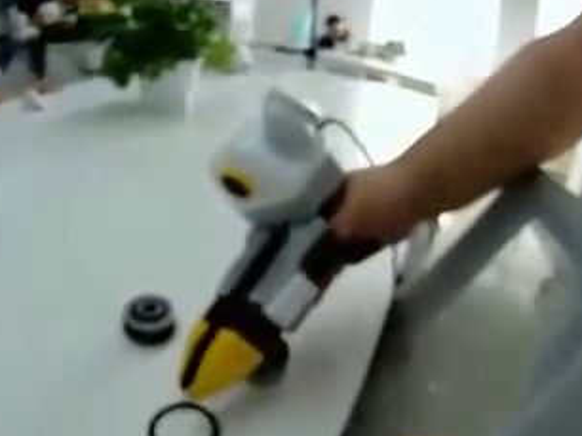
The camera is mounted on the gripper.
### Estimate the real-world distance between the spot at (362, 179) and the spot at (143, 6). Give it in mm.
769 millimetres

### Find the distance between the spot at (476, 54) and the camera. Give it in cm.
443.6 centimetres

